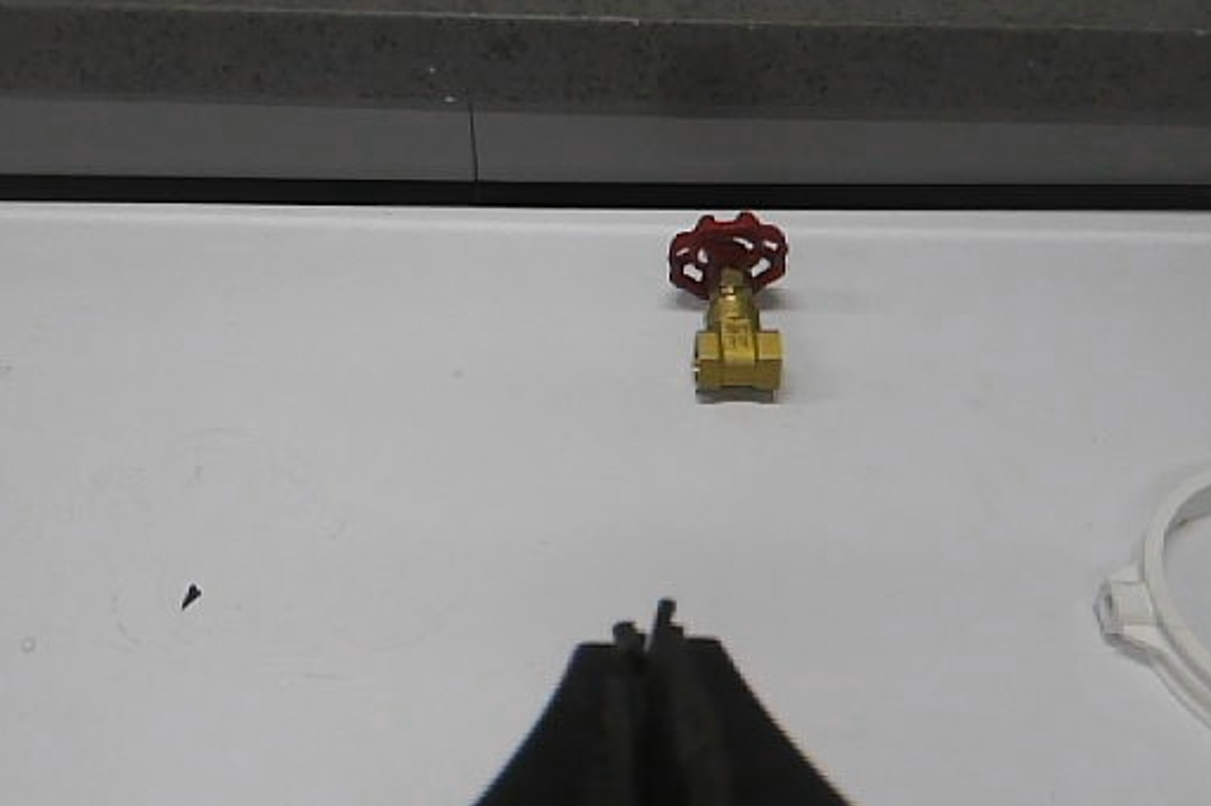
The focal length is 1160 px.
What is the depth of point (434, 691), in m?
0.38
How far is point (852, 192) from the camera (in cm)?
56.6
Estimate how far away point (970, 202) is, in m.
0.57
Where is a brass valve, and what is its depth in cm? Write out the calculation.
Location: (724, 261)
Edge pixels: (723, 392), (729, 224)
Apparent size = sqrt((729 - 723)^2 + (392 - 224)^2) = 168 px
Actual size: about 7.3 cm
Depth = focal length * actual size / apparent size = 1160 * 7.3 / 168 = 50.4 cm
